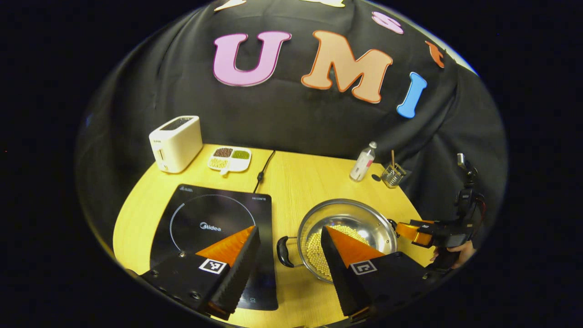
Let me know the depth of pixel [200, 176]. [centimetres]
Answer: 40.7 centimetres
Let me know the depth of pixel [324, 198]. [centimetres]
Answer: 44.4 centimetres
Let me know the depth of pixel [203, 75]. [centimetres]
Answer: 37.3 centimetres
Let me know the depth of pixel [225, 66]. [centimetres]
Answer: 36.2 centimetres
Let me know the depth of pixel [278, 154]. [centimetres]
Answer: 60.7 centimetres
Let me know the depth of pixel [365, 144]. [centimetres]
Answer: 62.1 centimetres
